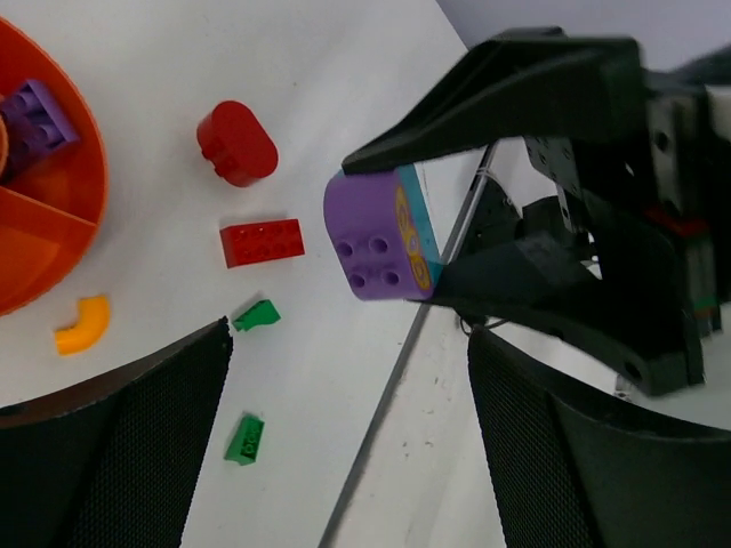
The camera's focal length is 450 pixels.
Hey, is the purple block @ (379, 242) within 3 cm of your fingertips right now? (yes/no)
No

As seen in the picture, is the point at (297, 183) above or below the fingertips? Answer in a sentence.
In the picture, the point at (297, 183) is above the fingertips.

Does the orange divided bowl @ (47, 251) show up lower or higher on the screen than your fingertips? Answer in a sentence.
The orange divided bowl @ (47, 251) is higher in the image.

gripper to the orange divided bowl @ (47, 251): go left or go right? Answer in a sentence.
Pretty sure it's left.

